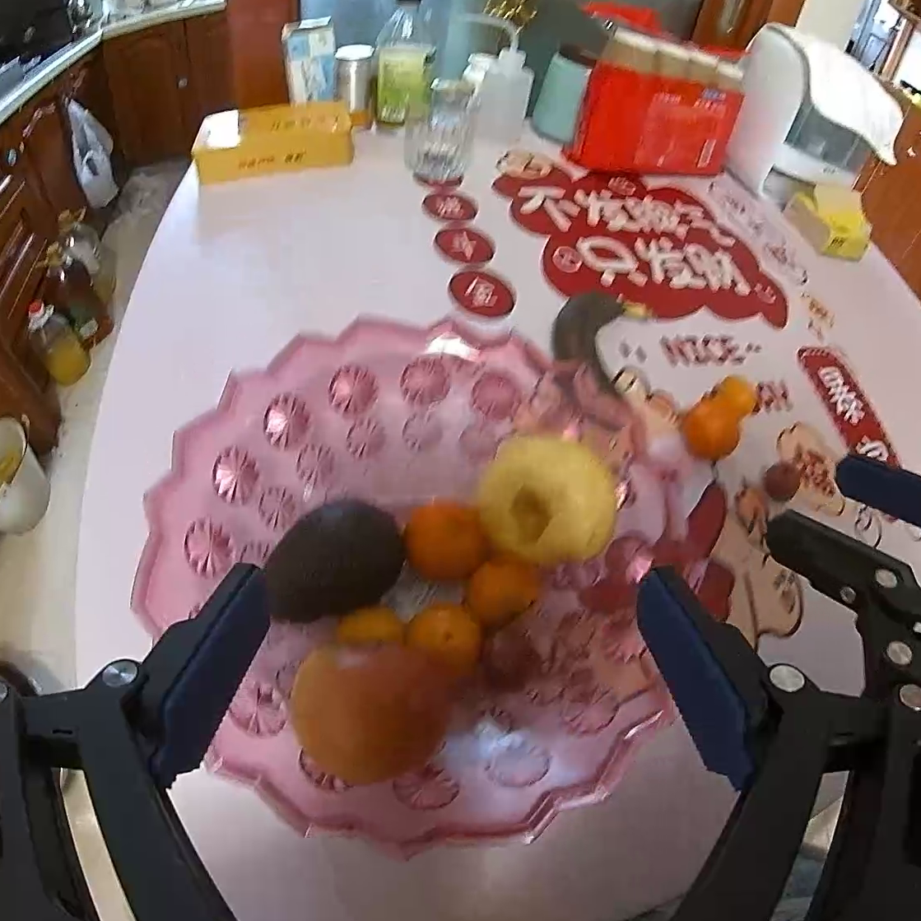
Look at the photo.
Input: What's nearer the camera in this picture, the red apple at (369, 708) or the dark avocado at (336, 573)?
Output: the red apple
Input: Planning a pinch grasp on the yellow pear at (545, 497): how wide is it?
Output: 7.0 centimeters
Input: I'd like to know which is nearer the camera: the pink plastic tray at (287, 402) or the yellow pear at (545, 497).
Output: the yellow pear
